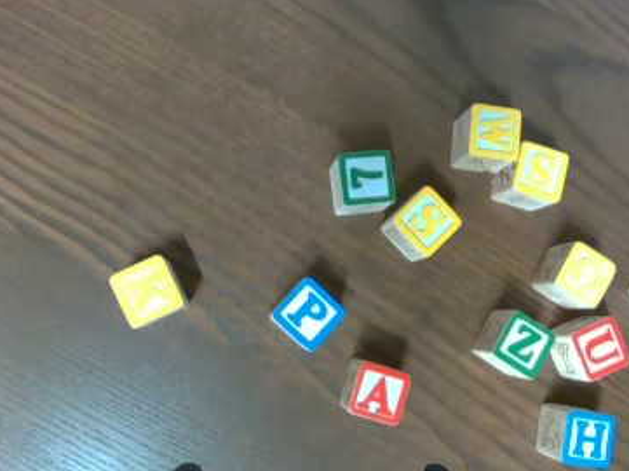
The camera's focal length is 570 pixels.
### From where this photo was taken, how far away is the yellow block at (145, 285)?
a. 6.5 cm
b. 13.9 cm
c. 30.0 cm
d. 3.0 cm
c

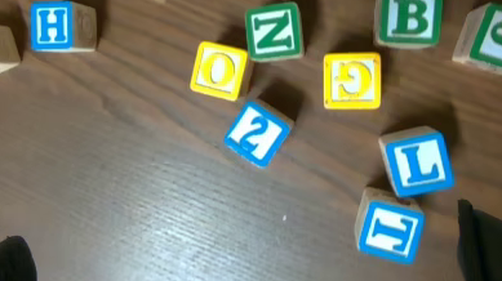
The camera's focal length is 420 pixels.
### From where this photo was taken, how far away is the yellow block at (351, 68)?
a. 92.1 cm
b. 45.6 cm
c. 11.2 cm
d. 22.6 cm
d

